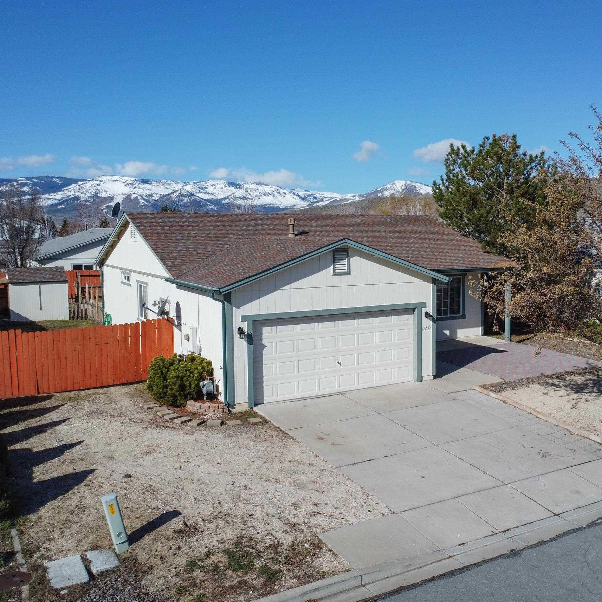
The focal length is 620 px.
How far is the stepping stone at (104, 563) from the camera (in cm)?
711.7
